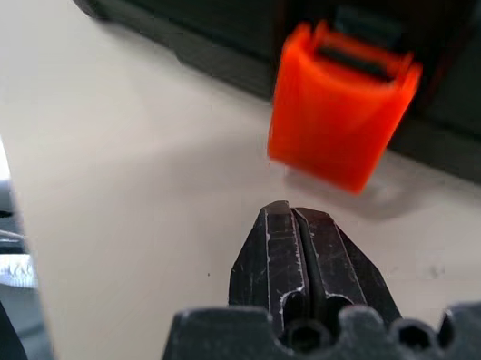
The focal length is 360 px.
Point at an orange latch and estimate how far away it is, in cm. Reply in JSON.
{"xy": [340, 106], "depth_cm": 7.3}
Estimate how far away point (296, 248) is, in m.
0.07
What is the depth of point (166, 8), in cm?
9.6
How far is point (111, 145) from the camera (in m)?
0.12
